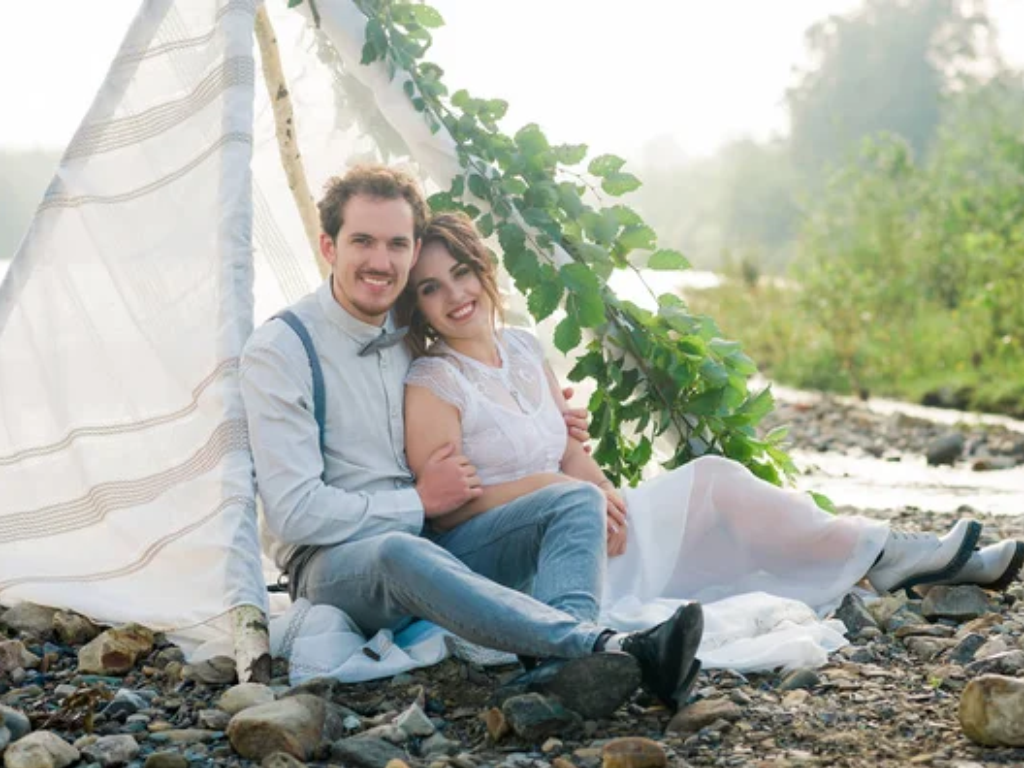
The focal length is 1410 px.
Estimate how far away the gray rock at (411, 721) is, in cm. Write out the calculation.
Endpoints: (406, 708), (429, 735)
Actual span ≈ 8.0 cm
Span in pixels = √((429 − 406)² + (735 − 708)²) = 35 px
Distance = focal length × actual span ÷ span in pixels = 1410 × 8.0 ÷ 35 = 322.3 cm
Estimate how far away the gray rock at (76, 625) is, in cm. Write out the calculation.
Endpoints: (53, 628), (99, 628)
Actual span ≈ 13.3 cm
Span in pixels = 99 − 53 = 46 px
Distance = focal length × actual span ÷ span in pixels = 1410 × 13.3 ÷ 46 = 407.7 cm
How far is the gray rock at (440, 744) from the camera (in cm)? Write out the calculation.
Endpoints: (419, 748), (460, 744)
Actual span ≈ 9.3 cm
Span in pixels = √((460 − 419)² + (748 − 744)²) = 41 px
Distance = focal length × actual span ÷ span in pixels = 1410 × 9.3 ÷ 41 = 319.8 cm
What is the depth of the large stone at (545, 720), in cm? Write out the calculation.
Endpoints: (504, 718), (581, 718)
Actual span ≈ 17.1 cm
Span in pixels = 581 − 504 = 77 px
Distance = focal length × actual span ÷ span in pixels = 1410 × 17.1 ÷ 77 = 313.1 cm
